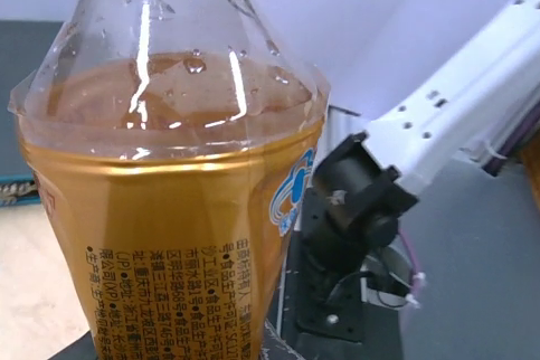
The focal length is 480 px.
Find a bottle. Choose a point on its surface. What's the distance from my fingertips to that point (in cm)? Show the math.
Where the fingertips would meet: pixel (192, 310), depth ≈ 14.8 cm
Bottle: pixel (172, 239), depth ≈ 7.8 cm
Forward = object depth - fingertip depth = 7.8 - 14.8 = -7.0 cm
Right of the fingertips ≈ 0.0 cm
Down from the fingertips ≈ -2.3 cm
Straight-line distance = sqrt(forward^2 + right^2 + down^2) = sqrt((-7.0)^2 + 0.0^2 + (-2.3)^2) = 7.4 cm
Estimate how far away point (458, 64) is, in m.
0.377
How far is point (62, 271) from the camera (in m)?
0.462
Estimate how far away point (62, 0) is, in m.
0.671
